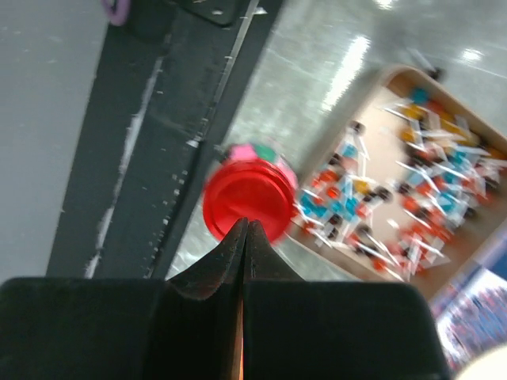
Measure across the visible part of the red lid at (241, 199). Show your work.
Actual size ≈ 5.9 cm
Edge pixels: (204, 198), (292, 202)
Size in pixels = √((292 − 204)² + (202 − 198)²) = 88 px
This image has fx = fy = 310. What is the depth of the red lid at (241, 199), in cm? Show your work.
Distance from the camera = focal length × actual size ÷ size in pixels = 310 × 5.9 ÷ 88 = 20.8 cm
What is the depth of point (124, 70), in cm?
30.5
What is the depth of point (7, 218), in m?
0.36
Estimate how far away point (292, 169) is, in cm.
33.3
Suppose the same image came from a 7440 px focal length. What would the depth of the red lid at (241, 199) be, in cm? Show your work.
Distance from the camera = focal length × actual size ÷ size in pixels = 7440 × 5.9 ÷ 88 = 498.8 cm
